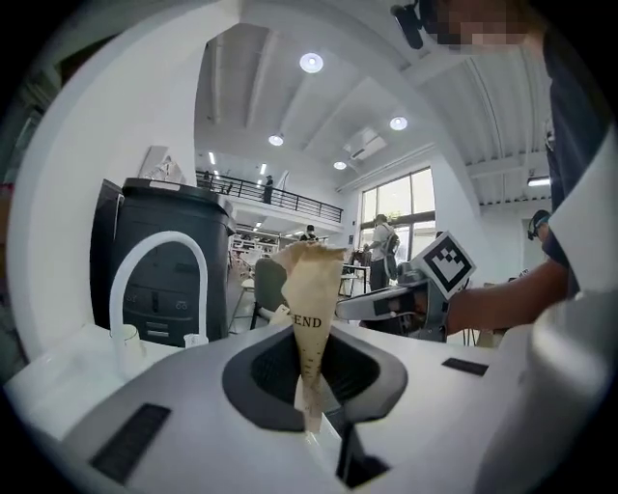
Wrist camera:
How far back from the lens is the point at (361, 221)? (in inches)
248.3 inches
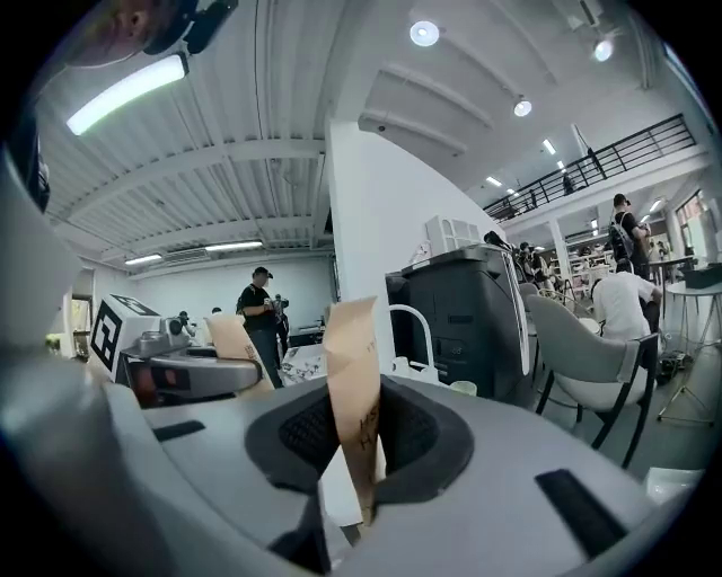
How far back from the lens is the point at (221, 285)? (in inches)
133.2 inches
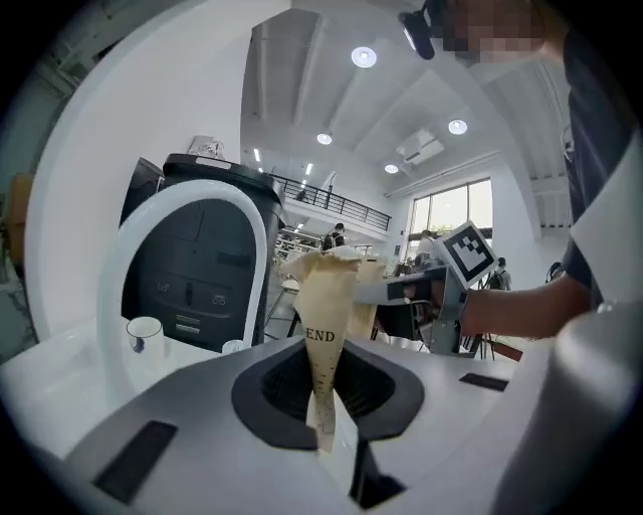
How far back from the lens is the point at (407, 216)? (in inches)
223.4 inches
